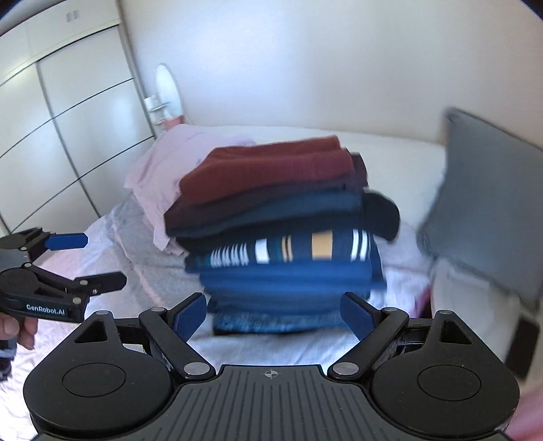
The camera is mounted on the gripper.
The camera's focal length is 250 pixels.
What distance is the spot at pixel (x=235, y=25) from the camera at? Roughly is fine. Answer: 864 mm
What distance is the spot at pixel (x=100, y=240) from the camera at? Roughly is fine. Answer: 1116 mm
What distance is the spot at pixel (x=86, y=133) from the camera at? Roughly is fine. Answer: 1642 mm
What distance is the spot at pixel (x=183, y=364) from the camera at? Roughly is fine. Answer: 58 mm
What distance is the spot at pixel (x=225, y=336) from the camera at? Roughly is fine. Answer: 571 mm
